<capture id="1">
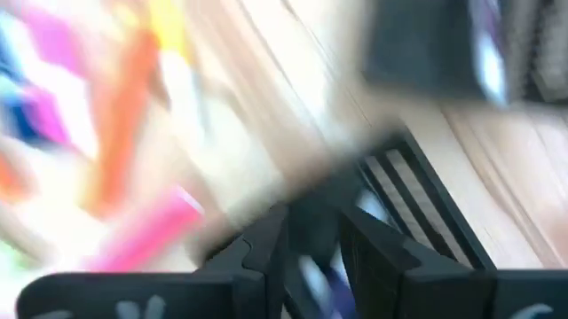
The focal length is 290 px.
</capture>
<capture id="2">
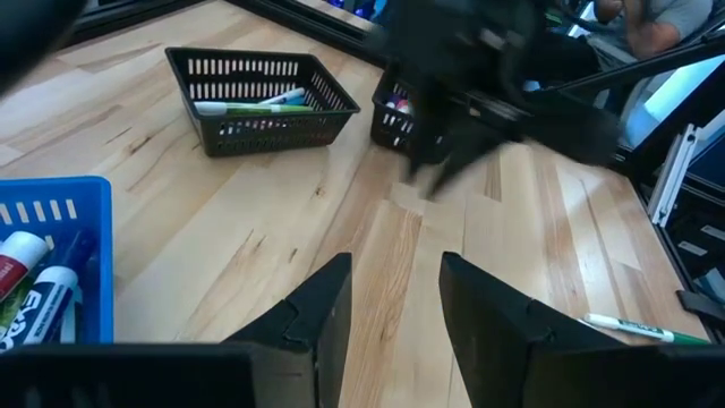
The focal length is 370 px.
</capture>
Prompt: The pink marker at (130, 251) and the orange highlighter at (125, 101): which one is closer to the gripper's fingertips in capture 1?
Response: pink marker

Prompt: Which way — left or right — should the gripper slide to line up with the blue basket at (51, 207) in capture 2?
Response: left

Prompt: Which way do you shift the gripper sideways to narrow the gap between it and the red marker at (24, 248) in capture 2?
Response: left

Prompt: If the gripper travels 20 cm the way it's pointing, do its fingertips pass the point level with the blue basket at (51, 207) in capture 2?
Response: yes

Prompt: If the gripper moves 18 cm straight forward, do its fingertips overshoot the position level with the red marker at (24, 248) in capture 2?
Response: yes

